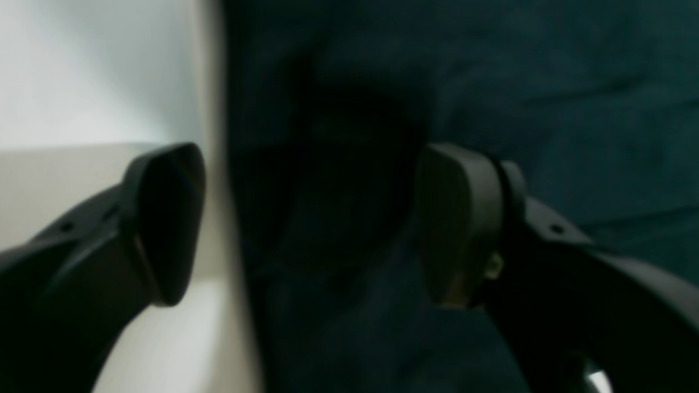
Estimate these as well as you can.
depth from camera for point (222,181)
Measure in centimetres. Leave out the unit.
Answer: 10.9
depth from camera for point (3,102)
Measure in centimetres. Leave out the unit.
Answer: 8.6
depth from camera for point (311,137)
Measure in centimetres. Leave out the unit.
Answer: 11.1
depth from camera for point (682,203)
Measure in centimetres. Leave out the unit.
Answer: 16.3
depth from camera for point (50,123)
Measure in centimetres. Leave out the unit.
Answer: 9.0
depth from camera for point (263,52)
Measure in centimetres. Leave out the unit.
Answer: 10.2
